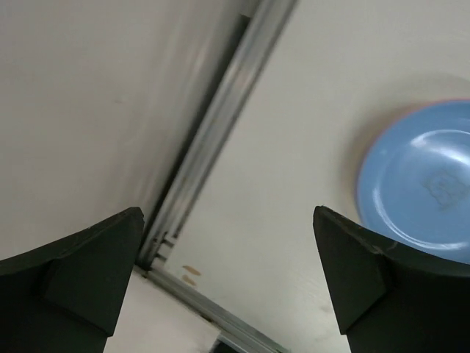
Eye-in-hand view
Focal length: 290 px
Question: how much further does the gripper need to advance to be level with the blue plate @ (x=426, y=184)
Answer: About 144 mm.

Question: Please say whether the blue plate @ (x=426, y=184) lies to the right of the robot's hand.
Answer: yes

